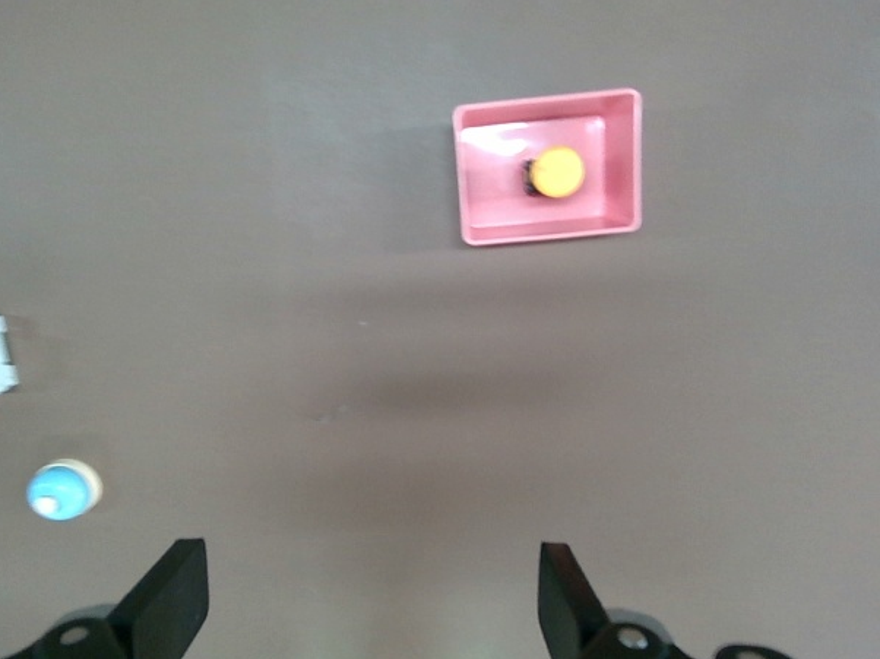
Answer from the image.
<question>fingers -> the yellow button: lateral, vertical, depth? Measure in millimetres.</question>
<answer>Go 123mm right, 166mm up and 298mm forward.</answer>
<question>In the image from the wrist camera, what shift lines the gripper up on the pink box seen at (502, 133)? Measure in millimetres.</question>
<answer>Adjust 92mm right and 215mm up.</answer>
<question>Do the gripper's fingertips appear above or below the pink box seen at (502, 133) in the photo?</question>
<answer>The gripper's fingertips appear below the pink box seen at (502, 133) in the photo.</answer>
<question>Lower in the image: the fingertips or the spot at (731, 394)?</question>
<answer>The fingertips are lower in the image.</answer>
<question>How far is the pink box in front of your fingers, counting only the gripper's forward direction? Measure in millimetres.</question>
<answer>Around 372mm to go.</answer>
